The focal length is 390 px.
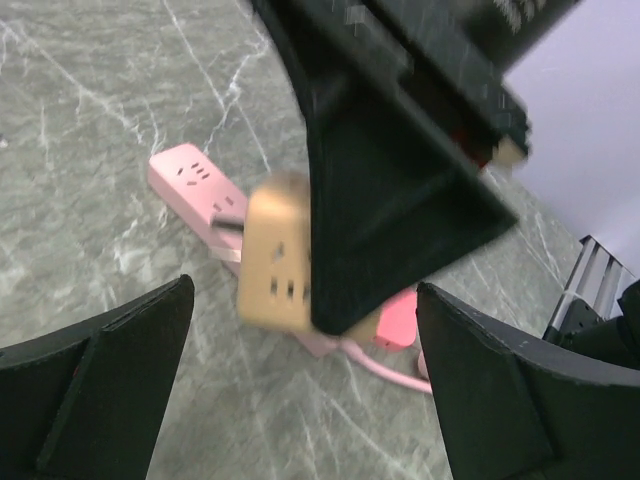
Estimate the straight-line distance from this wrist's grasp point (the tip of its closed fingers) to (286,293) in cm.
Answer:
0.7

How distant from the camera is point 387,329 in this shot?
32.0cm

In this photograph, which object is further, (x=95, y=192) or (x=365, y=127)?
(x=95, y=192)

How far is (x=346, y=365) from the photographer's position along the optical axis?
11.89 inches

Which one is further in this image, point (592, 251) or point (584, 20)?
point (592, 251)

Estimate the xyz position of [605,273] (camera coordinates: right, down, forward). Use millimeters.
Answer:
(432, 47, 582)

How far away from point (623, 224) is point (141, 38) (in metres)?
0.710

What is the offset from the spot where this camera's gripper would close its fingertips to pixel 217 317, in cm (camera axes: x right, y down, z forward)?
(-6.6, 3.6, 13.0)

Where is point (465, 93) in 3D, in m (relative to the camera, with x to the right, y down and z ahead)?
(0.041, -0.042, 0.110)

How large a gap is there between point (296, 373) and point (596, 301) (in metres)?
0.462

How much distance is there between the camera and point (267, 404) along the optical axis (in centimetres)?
26.0

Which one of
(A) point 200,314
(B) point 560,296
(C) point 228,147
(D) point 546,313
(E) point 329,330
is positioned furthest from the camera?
(B) point 560,296

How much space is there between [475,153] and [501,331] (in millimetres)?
68

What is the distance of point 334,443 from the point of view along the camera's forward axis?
0.867 ft

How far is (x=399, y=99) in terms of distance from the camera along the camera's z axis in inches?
3.85

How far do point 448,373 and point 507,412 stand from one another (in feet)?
0.114

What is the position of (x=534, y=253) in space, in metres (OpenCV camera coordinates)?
(0.292, 0.015, 0.526)

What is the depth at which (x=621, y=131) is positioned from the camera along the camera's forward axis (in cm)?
54.5

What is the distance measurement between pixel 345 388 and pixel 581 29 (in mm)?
572

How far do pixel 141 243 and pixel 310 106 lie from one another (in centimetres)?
22.4

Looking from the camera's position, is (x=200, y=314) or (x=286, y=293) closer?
(x=286, y=293)

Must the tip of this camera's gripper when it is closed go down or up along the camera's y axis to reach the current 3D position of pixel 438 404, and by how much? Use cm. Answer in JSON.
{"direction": "down", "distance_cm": 3.3}

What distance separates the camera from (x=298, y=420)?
263 millimetres

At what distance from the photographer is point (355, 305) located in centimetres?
13.6

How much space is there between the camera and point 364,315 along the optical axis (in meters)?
0.137

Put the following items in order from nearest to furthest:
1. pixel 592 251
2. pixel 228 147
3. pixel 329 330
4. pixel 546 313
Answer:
pixel 329 330 → pixel 228 147 → pixel 546 313 → pixel 592 251

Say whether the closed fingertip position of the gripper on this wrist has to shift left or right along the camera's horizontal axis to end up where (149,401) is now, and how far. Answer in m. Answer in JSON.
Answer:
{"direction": "left", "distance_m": 0.043}
